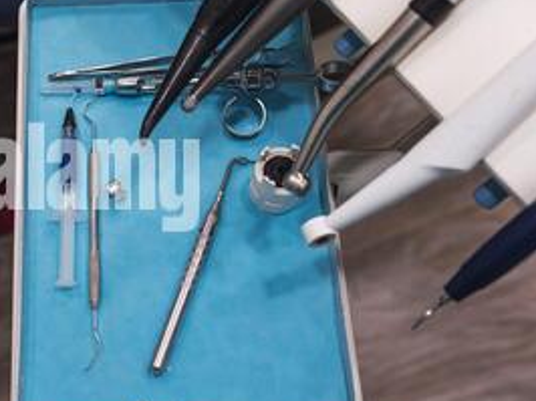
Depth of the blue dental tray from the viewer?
0.81 m

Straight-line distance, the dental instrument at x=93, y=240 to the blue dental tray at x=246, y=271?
0.10 m

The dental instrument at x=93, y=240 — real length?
0.16 m

